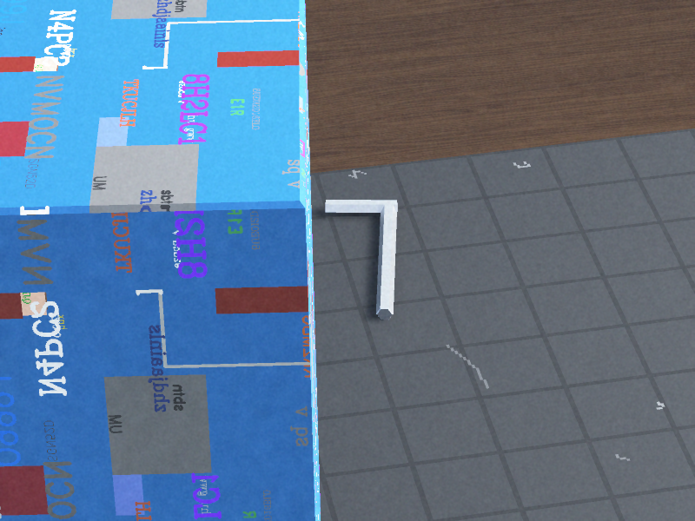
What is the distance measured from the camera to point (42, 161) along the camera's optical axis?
1.294 feet

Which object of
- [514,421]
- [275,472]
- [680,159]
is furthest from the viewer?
[680,159]

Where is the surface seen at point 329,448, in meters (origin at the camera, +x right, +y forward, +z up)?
(-0.004, 0.631, -0.045)

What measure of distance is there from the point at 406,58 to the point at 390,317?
161.4 centimetres

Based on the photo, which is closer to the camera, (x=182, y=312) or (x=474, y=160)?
(x=182, y=312)

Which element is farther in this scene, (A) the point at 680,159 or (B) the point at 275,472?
(A) the point at 680,159

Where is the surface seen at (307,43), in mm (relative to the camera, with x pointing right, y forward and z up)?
(-34, 2299, 188)

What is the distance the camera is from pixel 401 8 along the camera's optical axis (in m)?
2.348

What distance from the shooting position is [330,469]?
0.625 meters

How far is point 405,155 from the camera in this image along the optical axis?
7.050ft

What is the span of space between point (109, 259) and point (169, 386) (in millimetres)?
25

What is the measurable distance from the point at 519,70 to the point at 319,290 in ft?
5.209

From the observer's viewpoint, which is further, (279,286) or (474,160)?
(474,160)

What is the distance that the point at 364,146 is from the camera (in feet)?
7.092

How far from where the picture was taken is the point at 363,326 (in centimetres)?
67.1

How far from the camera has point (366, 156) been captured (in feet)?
7.050

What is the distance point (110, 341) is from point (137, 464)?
2.4cm

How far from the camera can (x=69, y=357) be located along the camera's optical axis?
39.9 cm

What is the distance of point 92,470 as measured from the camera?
41.1cm

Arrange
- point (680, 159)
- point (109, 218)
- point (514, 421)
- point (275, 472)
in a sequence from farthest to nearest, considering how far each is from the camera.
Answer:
point (680, 159) → point (514, 421) → point (275, 472) → point (109, 218)

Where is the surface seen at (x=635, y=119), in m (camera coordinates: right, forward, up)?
(0.238, 2.188, 0.117)

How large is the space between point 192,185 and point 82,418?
4.3cm
